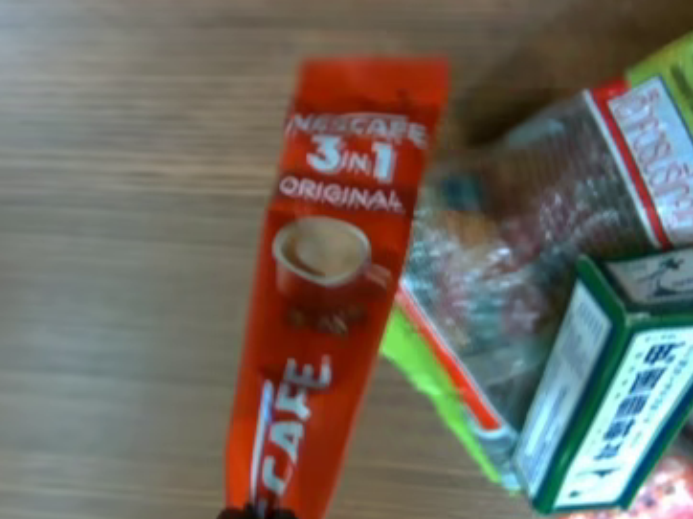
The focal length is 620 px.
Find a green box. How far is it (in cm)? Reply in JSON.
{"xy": [661, 311], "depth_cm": 14.5}
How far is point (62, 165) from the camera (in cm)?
21.0
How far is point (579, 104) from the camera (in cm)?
15.9
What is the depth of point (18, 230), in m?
0.225
